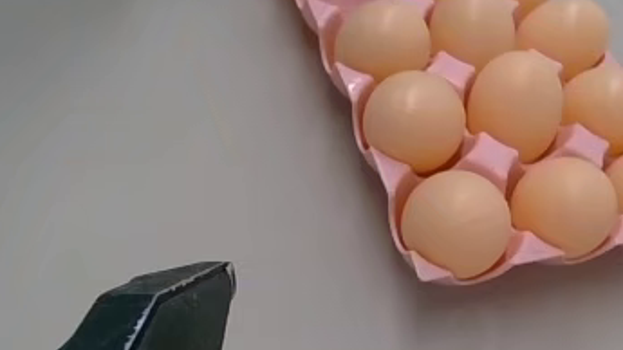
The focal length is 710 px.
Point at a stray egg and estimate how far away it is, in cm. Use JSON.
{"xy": [455, 215], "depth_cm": 24.1}
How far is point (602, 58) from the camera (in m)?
0.336
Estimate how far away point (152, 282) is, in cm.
8.3
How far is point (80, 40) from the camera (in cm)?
30.7
